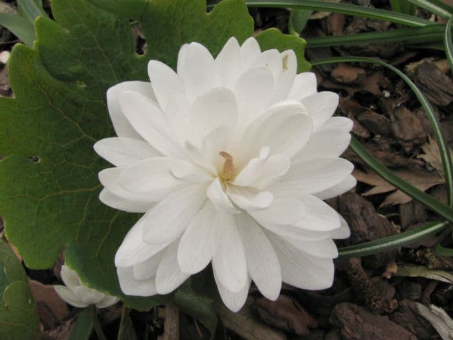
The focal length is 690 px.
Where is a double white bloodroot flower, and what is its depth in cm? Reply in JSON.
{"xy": [226, 173], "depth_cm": 13.1}
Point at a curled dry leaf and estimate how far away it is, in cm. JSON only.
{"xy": [406, 175], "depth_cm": 19.0}
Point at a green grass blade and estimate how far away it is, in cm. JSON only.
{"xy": [383, 37], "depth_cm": 19.4}
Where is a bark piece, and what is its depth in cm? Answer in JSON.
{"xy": [366, 226], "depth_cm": 17.4}
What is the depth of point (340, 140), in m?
0.130
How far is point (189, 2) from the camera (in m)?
0.142
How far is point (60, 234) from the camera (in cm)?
13.8
